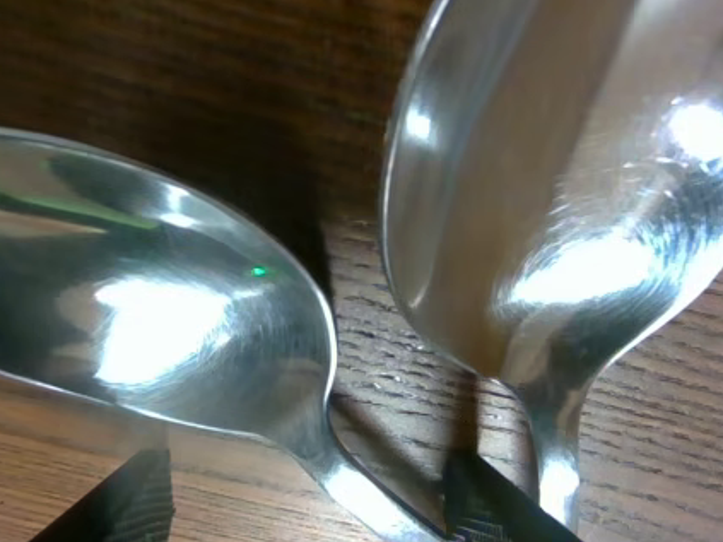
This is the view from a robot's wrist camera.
Checking: how far is point (x=513, y=212) from my camera right now? No need to be exact.
3 in.
does point (x=52, y=98) sit closer to the lens than point (x=7, y=378) does
Answer yes or no.
Yes.
Find the depth of point (x=561, y=383). No need to be exact.
3 in.
What's the z-distance of point (x=407, y=394) from the camera? No need to be exact.
4 in.
